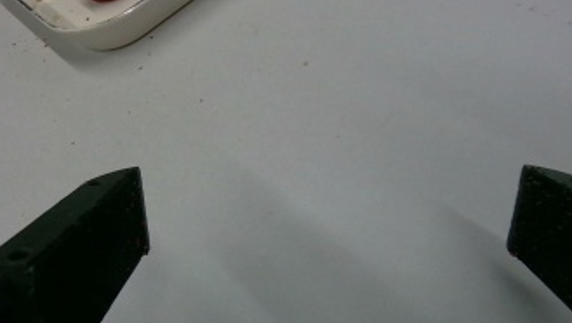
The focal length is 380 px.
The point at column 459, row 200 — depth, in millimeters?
~116 mm
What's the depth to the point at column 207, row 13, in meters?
~0.189 m
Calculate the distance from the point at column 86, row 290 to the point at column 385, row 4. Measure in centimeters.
~16.1 cm
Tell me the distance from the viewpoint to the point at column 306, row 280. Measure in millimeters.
~111 mm
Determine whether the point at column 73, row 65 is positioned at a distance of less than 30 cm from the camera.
yep
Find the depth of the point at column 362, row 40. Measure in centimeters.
~16.0 cm
